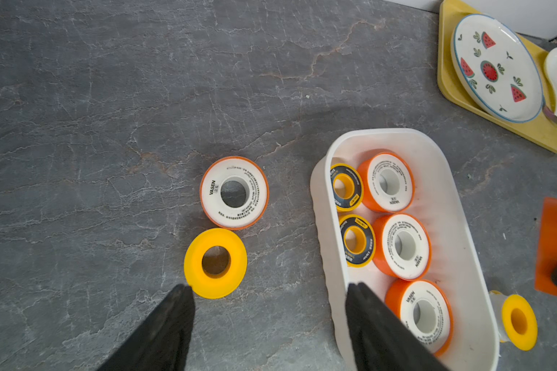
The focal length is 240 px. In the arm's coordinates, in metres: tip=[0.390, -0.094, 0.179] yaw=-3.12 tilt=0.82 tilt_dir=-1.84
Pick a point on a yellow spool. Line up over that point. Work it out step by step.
Yellow spool: pixel (215, 263)
Going straight down, the gripper lands at: (222, 259)
Gap right in the picture: about -0.006 m
Gap up in the picture: about -0.003 m
Picture right, in the arm's axes = (cos(yaw), sin(yaw)) = (cos(-3.12), sin(-3.12)) = (-1.000, -0.022)
Picture up, in the arm's axes = (-sin(yaw), cos(yaw)) = (0.022, -1.000)
Move = gap right * picture right + gap up * picture up = -0.006 * (-1.000, -0.022) + (-0.003) * (0.022, -1.000) = (0.006, 0.003) m
New position = tip + move = (0.390, -0.094) + (0.006, 0.003) = (0.396, -0.091) m
Distance to move = sqrt(0.006^2 + 0.003^2) = 0.007 m
Lined up before the move (within 0.02 m)? 0.007 < 0.02, so yes
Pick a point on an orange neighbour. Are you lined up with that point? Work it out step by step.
Orange neighbour: pixel (235, 192)
Going straight down, the gripper lands at: (222, 259)
Gap right in the picture: about 0.011 m
Gap up in the picture: about 0.066 m
Picture right, in the arm's axes = (cos(yaw), sin(yaw)) = (cos(-3.12), sin(-3.12)) = (-1.000, -0.022)
Picture up, in the arm's axes = (-sin(yaw), cos(yaw)) = (0.022, -1.000)
Move = gap right * picture right + gap up * picture up = 0.011 * (-1.000, -0.022) + 0.066 * (0.022, -1.000) = (-0.010, -0.066) m
New position = tip + move = (0.390, -0.094) + (-0.010, -0.066) = (0.380, -0.160) m
Distance to move = sqrt((-0.010)^2 + (-0.066)^2) = 0.067 m
Lined up (within 0.02 m)? 0.067 >= 0.02, so no
